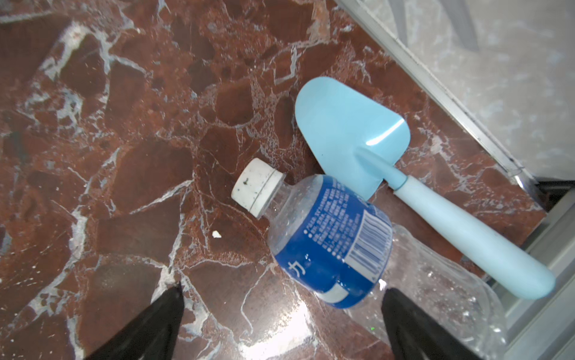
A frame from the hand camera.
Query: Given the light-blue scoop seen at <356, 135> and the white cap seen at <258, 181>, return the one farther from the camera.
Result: the light-blue scoop
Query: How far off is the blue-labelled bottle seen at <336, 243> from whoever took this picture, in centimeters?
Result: 10.1 cm
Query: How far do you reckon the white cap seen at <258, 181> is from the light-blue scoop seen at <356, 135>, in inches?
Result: 3.4 in
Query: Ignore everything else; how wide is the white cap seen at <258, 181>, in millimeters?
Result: 22 mm
